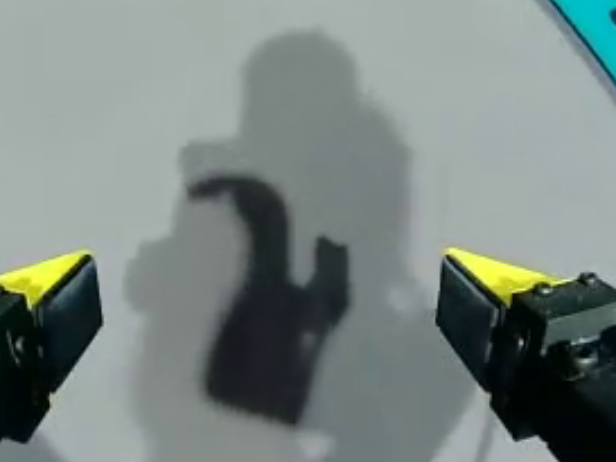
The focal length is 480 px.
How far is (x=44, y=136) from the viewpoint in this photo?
0.896 ft

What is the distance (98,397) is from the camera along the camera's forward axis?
301 mm

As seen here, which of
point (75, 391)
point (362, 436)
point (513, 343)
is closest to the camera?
point (513, 343)

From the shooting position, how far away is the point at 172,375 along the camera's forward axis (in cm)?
30.4

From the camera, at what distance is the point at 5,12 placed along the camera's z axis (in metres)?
0.257

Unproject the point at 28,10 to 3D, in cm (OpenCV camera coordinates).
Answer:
(-19.2, -14.0, 25.9)

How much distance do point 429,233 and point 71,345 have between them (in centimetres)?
24.9

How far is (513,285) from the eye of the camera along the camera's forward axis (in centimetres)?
9.7

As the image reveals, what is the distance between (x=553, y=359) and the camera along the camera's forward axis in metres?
0.075

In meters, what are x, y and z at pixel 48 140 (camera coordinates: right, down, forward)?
(-0.168, -0.050, 0.274)

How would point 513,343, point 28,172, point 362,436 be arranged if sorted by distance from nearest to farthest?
point 513,343
point 28,172
point 362,436

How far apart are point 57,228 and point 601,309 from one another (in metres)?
0.297

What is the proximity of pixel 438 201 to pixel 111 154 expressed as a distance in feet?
0.694

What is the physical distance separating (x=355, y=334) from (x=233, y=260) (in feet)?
0.307

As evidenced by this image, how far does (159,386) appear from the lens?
304 mm

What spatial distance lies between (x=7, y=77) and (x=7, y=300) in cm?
26.3

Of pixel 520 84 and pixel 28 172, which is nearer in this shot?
pixel 28 172

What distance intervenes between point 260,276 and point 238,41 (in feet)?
0.487

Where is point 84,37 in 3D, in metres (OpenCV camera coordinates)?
(-0.146, -0.120, 0.267)

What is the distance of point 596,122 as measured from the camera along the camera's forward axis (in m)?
0.313

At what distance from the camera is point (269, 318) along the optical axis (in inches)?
12.00

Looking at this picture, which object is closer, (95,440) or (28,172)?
(28,172)
